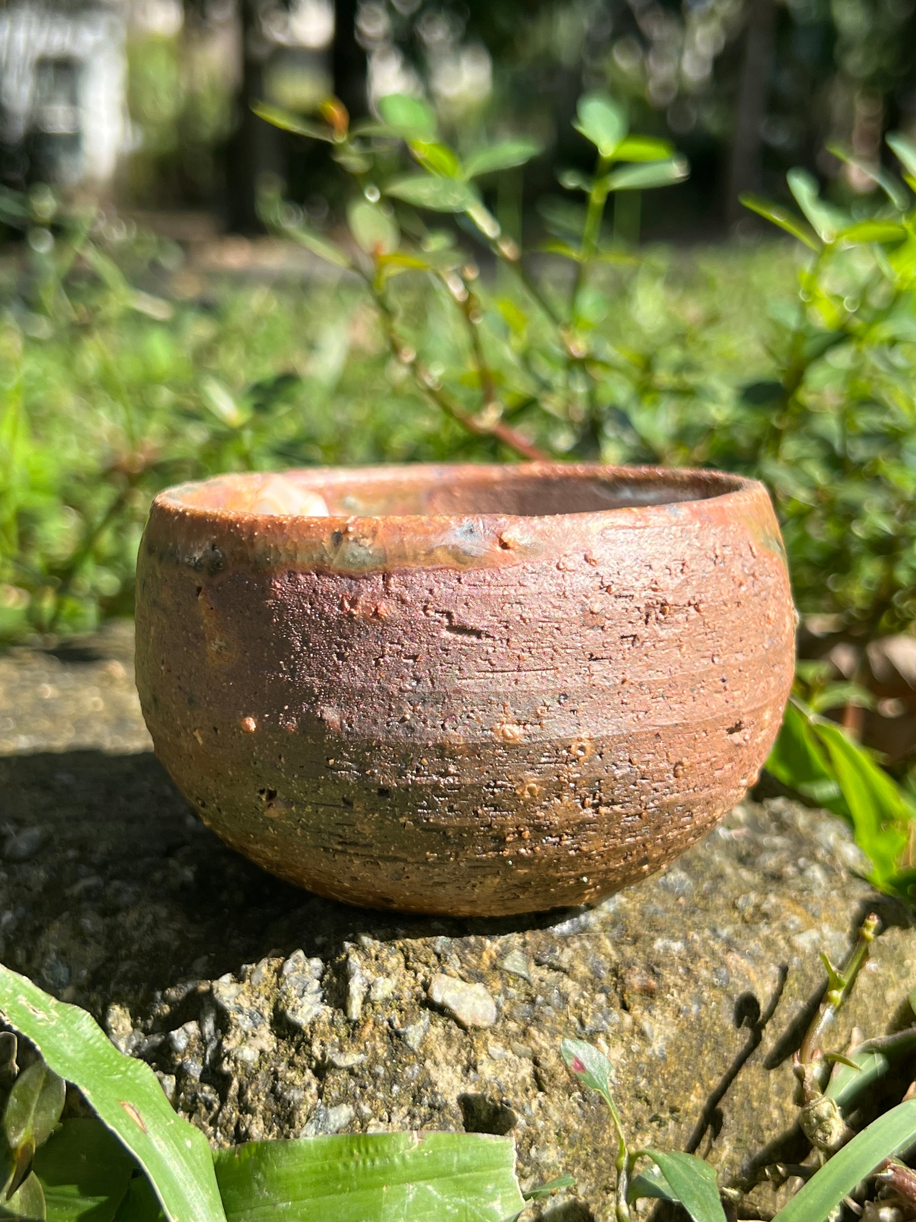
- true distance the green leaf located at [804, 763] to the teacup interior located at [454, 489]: 2.4 inches
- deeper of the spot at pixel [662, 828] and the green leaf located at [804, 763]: the green leaf located at [804, 763]
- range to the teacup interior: 9.2 inches
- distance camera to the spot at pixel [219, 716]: 7.4 inches
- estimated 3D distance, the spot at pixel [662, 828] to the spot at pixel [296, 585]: 1.8 inches
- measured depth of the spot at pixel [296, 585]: 7.3 inches
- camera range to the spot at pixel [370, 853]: 7.4 inches
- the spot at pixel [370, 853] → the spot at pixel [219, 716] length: 0.8 inches
